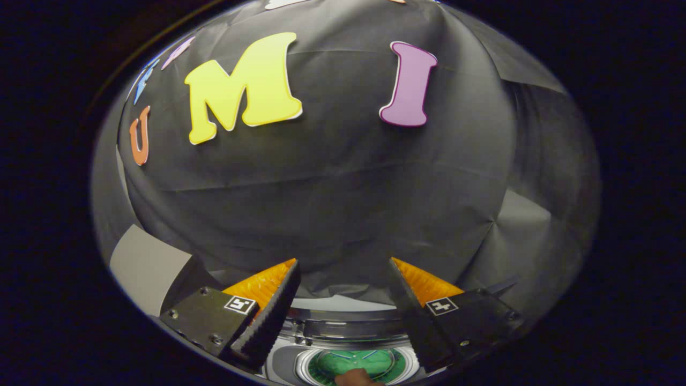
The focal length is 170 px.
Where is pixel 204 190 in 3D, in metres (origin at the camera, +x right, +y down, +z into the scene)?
(-0.483, -0.018, 0.429)

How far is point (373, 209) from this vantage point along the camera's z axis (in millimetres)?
527

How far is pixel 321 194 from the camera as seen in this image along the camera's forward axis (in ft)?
1.570

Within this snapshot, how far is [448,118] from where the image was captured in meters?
0.364

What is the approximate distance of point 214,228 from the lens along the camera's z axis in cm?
53.2

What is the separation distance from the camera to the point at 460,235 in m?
0.489

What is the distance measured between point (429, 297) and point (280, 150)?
16.85 inches

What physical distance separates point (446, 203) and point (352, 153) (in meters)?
0.344

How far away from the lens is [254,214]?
50.0cm

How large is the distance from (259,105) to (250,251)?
62.4 cm

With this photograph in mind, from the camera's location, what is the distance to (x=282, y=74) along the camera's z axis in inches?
10.33

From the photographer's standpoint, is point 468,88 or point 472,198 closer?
point 468,88

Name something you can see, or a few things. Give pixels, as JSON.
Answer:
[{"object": "grey panel", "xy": [144, 268]}, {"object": "washing machine", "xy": [351, 335]}]

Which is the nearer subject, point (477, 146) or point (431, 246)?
point (477, 146)

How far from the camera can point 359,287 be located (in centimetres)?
77.7

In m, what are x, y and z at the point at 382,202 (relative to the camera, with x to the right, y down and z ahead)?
(0.106, 0.024, 0.515)

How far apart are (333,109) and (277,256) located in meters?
0.633

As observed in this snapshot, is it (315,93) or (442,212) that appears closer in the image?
(315,93)
